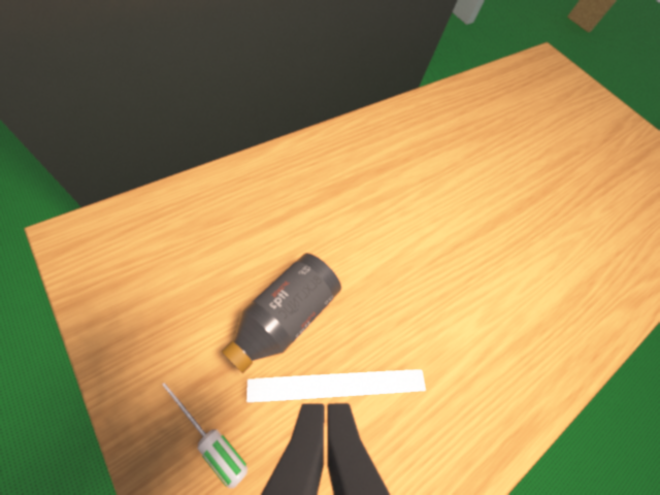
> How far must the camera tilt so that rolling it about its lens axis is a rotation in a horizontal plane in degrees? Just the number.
28
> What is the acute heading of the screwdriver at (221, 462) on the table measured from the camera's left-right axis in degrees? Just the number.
44
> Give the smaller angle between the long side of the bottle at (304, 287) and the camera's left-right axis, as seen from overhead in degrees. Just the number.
49
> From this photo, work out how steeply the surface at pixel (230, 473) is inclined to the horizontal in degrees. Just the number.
8
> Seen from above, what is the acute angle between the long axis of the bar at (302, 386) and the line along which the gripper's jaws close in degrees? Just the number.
4
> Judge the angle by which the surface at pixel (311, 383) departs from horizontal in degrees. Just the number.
0
